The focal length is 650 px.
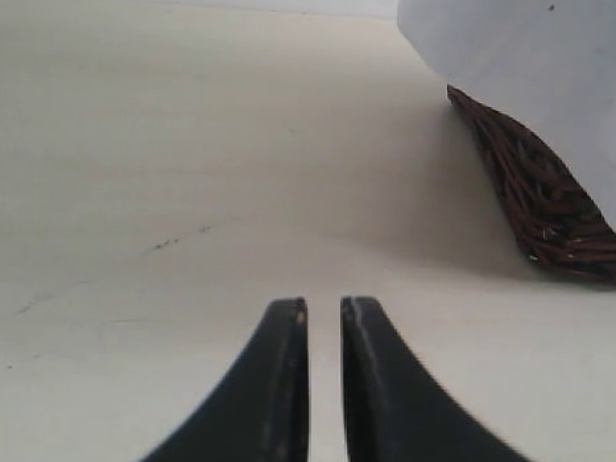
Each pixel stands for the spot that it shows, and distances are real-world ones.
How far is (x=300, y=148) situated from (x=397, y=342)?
1.205 feet

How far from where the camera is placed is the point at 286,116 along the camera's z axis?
49.3 centimetres

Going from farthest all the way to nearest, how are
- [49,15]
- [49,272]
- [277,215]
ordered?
[49,15]
[277,215]
[49,272]

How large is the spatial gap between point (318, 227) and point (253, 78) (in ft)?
0.658

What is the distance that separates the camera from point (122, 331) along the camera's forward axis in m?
0.318

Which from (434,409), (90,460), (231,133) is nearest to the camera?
(434,409)

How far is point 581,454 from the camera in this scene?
0.921 feet

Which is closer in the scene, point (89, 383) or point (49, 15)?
point (89, 383)

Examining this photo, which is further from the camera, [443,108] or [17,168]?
[443,108]

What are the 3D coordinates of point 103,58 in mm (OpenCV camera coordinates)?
(-172, -145, 540)

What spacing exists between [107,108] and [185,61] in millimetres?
102

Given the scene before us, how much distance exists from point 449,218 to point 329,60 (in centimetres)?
23.9

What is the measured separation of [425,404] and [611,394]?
26.1 cm

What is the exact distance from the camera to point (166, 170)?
42.4 cm

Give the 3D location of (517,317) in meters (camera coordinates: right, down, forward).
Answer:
(0.109, 0.044, 0.341)

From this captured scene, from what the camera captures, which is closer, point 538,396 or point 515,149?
point 538,396

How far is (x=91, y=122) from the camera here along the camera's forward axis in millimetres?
462

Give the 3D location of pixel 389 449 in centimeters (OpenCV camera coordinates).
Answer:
(0.9, 2.4, 7.4)

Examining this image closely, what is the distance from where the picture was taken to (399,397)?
8.4 cm

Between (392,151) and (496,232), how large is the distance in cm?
10.5

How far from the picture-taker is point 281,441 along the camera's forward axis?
0.079 m

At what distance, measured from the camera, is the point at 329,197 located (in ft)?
1.363

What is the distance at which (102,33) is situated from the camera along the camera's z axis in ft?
1.902
